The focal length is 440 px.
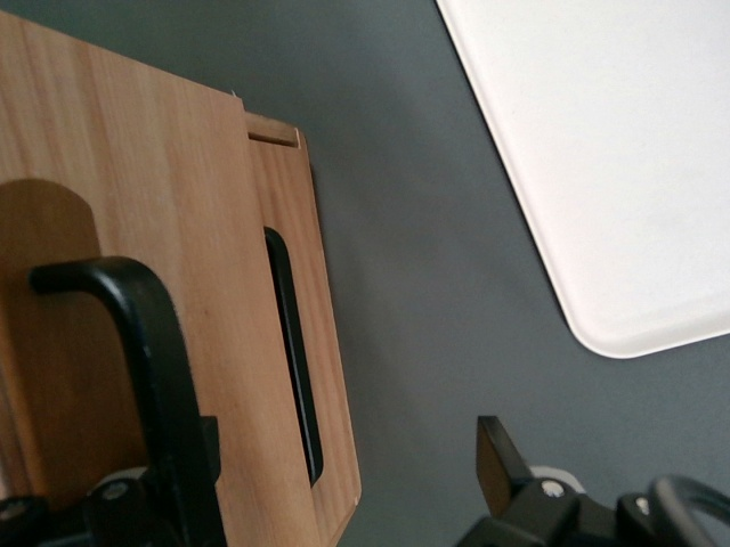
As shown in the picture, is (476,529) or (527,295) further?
(527,295)

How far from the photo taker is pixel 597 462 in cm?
34.1

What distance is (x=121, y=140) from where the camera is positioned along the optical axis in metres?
0.154

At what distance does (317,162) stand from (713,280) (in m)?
0.306

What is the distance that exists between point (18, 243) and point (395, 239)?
0.273m

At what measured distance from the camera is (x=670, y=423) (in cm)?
31.8

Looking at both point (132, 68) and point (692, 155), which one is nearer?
point (132, 68)

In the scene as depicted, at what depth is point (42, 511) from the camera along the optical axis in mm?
93

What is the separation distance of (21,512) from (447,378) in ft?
1.030

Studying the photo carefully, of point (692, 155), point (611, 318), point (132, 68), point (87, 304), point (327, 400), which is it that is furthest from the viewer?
point (327, 400)

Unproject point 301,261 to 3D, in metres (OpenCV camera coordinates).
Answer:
(-0.053, -0.010, 0.340)

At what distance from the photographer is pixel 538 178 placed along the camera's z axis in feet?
1.048

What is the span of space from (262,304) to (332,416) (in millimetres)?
179

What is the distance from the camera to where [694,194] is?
0.290 meters

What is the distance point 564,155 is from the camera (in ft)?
1.022

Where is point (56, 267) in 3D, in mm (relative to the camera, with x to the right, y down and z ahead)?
(-84, -2, 117)

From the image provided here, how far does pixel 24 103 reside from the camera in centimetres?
12.7

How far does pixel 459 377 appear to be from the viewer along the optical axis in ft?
1.204

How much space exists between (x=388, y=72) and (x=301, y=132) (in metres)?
0.087

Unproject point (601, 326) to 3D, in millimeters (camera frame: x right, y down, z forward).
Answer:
(171, 39, 322)

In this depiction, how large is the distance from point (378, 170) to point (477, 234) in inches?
3.77

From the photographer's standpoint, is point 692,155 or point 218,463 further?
point 692,155

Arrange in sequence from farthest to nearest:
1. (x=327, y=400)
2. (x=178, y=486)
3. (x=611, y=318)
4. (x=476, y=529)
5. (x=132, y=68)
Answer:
(x=327, y=400) → (x=611, y=318) → (x=132, y=68) → (x=178, y=486) → (x=476, y=529)
